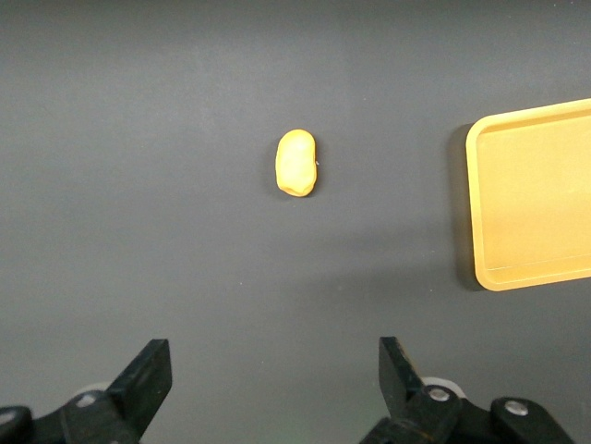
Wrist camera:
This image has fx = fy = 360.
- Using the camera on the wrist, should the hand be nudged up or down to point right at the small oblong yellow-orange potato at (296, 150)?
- Up
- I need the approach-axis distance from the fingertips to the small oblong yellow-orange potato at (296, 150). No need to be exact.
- 35 cm
